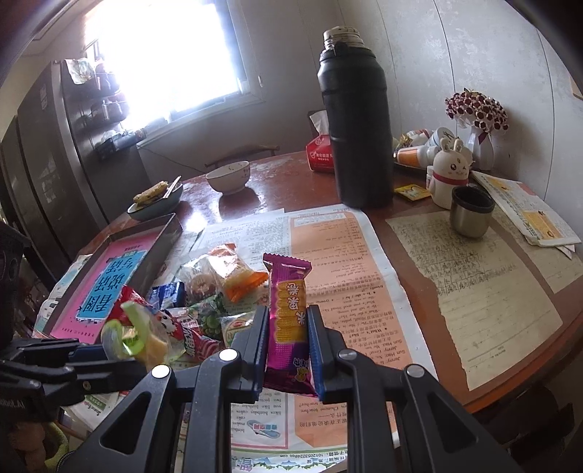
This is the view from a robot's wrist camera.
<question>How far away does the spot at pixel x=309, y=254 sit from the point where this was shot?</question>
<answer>Approximately 10.9 inches.</answer>
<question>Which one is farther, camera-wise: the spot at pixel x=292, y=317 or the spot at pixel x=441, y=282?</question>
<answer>Probably the spot at pixel x=441, y=282.</answer>
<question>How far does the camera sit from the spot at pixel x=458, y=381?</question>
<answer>Estimated at 4.6 inches.</answer>
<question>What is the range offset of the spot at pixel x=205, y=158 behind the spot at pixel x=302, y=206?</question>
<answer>Roughly 36.4 inches.</answer>
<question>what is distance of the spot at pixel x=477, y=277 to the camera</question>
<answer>Maybe 7.3 inches.</answer>
